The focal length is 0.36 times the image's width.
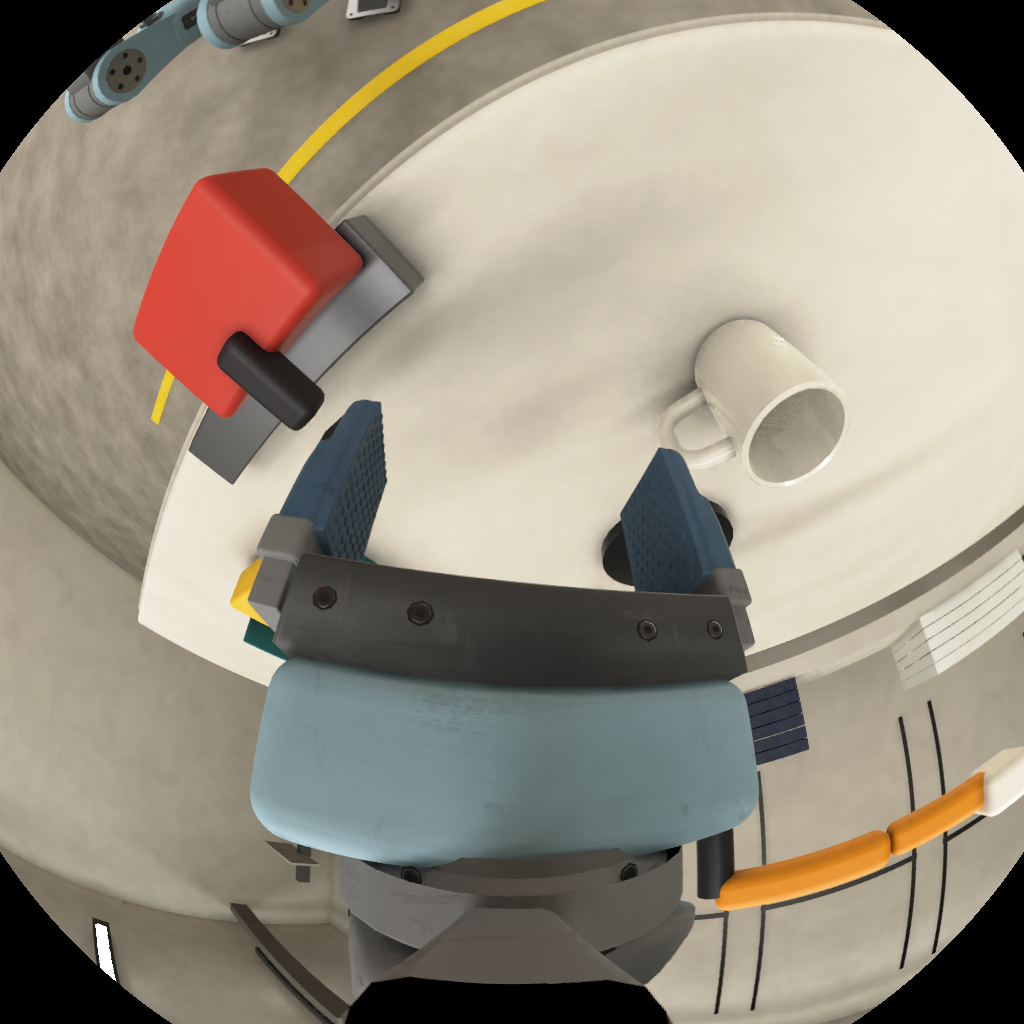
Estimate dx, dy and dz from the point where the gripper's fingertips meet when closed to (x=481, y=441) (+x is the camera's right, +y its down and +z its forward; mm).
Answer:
(-22, -30, 114)

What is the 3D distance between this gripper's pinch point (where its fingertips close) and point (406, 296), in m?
0.096

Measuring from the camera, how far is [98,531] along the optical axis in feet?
5.864

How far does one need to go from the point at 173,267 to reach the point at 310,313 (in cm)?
6.6

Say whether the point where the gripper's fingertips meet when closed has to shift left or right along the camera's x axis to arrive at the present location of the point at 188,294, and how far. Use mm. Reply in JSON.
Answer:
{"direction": "left", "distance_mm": 126}

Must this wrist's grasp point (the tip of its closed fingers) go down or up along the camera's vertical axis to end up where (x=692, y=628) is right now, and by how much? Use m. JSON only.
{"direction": "down", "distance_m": 0.042}

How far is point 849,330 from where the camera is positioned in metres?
0.152

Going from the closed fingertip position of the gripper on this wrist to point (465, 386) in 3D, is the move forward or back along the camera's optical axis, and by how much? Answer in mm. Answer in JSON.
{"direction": "forward", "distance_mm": 81}

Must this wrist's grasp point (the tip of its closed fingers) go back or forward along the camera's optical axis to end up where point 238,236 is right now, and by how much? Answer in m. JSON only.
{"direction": "back", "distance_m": 0.055}

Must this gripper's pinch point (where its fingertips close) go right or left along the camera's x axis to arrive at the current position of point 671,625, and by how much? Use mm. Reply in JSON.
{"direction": "right", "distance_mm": 31}

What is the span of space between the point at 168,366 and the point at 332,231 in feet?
0.314

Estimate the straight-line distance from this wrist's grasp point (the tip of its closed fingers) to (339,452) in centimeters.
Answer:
6.2

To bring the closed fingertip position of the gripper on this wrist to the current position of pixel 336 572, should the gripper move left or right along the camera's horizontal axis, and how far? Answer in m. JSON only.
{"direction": "left", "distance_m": 0.034}

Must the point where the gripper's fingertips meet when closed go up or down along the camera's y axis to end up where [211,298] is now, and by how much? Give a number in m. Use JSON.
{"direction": "up", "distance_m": 0.062}

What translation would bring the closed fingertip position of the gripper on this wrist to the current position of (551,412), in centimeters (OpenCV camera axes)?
(2.3, -4.5, 9.5)

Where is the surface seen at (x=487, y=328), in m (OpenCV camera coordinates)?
(-0.013, -0.099, 0.183)

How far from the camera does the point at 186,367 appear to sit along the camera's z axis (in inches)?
4.31

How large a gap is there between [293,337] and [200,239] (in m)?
0.062

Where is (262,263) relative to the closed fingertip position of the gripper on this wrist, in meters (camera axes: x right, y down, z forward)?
(-0.086, -0.066, -0.046)

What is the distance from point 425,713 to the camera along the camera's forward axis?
1.97 inches
